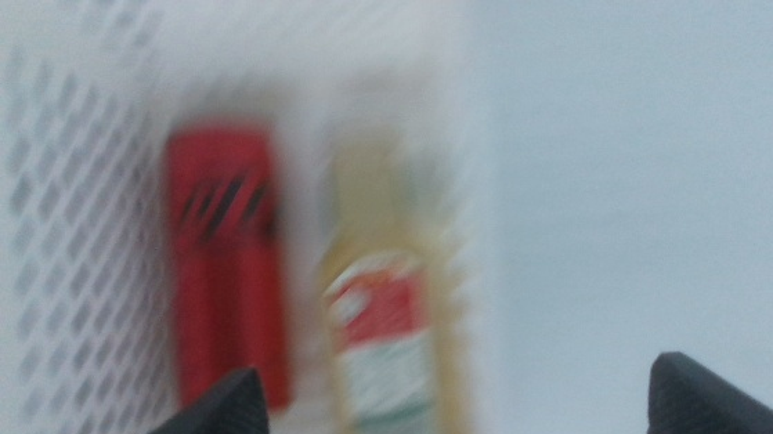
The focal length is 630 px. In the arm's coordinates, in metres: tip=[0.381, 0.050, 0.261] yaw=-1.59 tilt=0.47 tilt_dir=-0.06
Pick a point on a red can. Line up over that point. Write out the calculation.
Red can: pixel (224, 263)
Spot straight below the gripper: (448, 356)
Offset right in the image ≈ -0.097 m
Offset up in the image ≈ 0.044 m
Image right, in the arm's axes = (cos(yaw), sin(yaw)) = (cos(-1.59), sin(-1.59)) = (-0.019, -1.000)
Image up, in the arm's axes = (-sin(yaw), cos(yaw)) = (1.000, -0.019)
Move = offset right * image right + offset up * image up = -0.097 * (-0.019, -1.000) + 0.044 * (1.000, -0.019) = (0.046, 0.096) m
Target = tip + move = (0.381, 0.050) + (0.046, 0.096) = (0.427, 0.146) m
Length of the move = sqrt(0.046^2 + 0.096^2) = 0.106 m
Lined up to begin with (within 0.02 m)? 0.106 >= 0.02, so no
